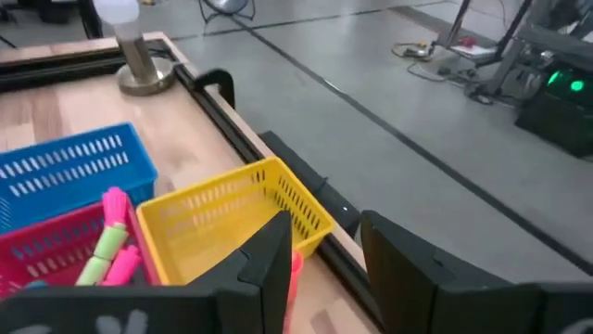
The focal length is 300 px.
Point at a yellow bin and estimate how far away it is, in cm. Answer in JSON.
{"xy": [233, 223], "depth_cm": 33.4}
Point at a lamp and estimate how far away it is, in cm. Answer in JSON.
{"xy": [140, 56], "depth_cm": 49.0}
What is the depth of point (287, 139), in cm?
183.5
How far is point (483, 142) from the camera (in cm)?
201.1
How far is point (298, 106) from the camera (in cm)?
213.0
